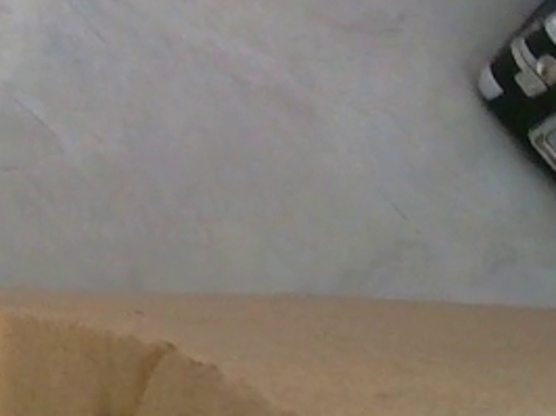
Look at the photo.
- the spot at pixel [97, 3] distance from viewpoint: 32 cm
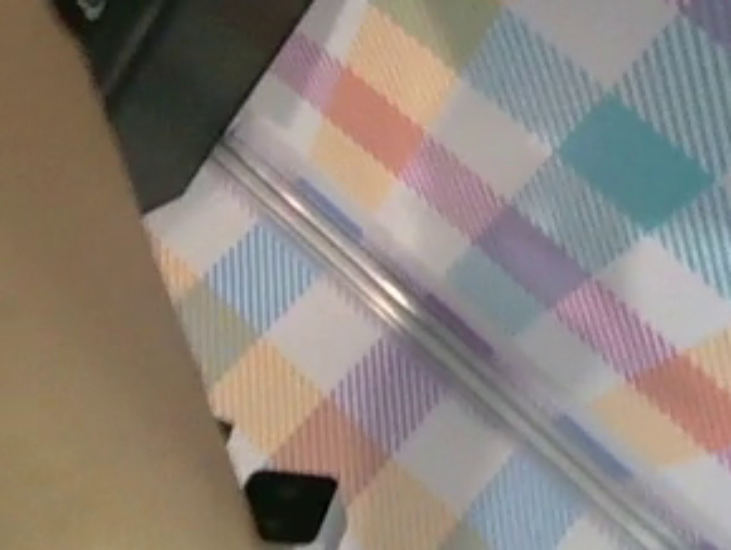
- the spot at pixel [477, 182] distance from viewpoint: 81 cm
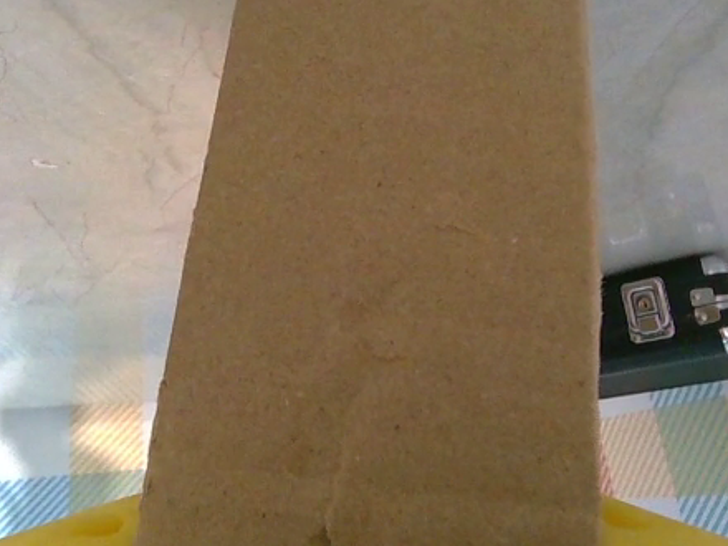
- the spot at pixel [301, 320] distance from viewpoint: 7 cm
